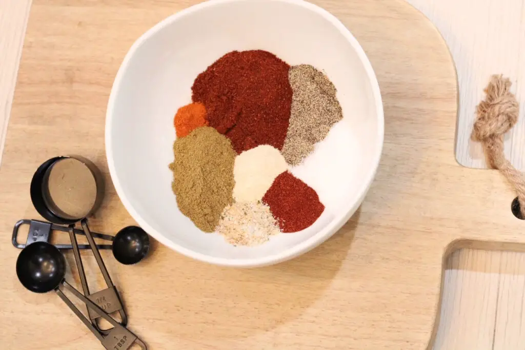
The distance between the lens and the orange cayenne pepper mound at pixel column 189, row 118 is 55.9 centimeters.
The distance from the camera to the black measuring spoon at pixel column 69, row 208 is 54.4 centimeters.
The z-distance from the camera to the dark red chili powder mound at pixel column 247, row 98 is 55.5 centimeters.
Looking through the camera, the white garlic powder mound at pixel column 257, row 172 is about 53.7 centimeters away.
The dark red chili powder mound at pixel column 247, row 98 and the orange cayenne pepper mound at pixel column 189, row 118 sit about 4.7 centimeters from each other.
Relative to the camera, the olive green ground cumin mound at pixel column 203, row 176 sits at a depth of 53.5 centimeters.
